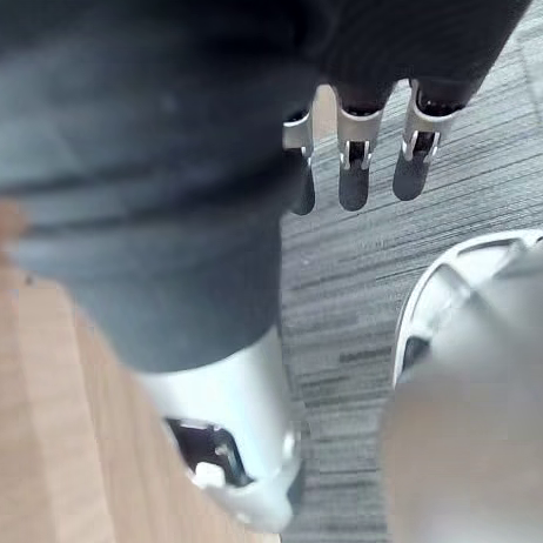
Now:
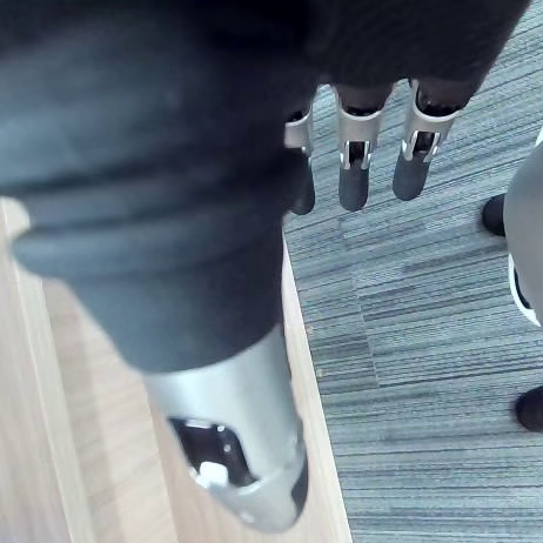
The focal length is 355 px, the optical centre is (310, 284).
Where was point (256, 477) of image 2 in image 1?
on the gripper
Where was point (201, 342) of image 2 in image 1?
on the gripper
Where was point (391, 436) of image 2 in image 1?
[330, 521]
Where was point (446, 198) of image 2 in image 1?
[373, 295]
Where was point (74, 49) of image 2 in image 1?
on the gripper
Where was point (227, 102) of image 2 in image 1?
on the gripper
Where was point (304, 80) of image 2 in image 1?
on the gripper
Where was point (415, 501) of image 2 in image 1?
out of view
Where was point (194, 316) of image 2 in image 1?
on the gripper
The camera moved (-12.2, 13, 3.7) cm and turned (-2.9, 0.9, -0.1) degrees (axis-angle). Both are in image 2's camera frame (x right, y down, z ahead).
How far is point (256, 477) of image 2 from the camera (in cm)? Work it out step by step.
Match in image 1: it moves with the camera, so can't triangulate
Depth by eye: about 6.4 cm
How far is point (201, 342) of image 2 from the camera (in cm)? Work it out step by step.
Match in image 1: it moves with the camera, so can't triangulate
Depth by eye: about 5.3 cm
